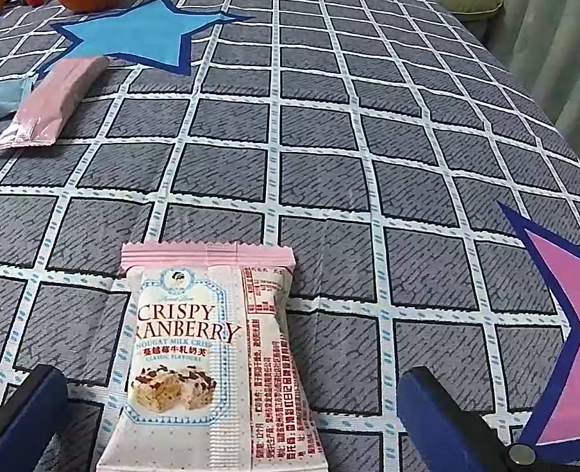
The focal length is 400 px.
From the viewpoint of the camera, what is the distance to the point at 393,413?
10.8 centimetres

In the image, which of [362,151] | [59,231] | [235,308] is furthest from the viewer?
[362,151]

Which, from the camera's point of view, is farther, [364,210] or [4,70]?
[4,70]

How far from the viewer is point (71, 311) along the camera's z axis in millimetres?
113

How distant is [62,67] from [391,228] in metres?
0.20

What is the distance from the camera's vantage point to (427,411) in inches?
3.46

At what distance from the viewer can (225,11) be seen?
28.1 cm

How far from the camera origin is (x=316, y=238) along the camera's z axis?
0.14 meters

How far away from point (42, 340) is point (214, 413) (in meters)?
0.07

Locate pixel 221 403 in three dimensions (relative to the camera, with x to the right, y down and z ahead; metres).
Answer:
(-0.016, 0.040, 0.087)

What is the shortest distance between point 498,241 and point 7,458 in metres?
0.18

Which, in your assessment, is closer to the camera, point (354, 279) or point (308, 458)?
point (308, 458)

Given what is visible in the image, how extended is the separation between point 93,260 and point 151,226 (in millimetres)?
25

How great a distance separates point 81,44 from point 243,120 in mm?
162

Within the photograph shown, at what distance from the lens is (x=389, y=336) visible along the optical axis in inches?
4.87

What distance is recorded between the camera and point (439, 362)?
0.12 meters

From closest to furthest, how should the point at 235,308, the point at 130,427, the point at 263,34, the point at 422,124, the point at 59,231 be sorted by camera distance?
the point at 130,427, the point at 235,308, the point at 59,231, the point at 422,124, the point at 263,34

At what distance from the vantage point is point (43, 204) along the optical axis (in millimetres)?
138

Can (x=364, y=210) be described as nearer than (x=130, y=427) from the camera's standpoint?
No

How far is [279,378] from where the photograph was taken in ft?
0.32

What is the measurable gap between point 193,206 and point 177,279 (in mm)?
44

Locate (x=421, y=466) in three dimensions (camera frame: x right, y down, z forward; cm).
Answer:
(4.1, 6.6, 9.7)

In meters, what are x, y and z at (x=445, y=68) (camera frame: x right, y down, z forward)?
(0.117, -0.122, 0.257)
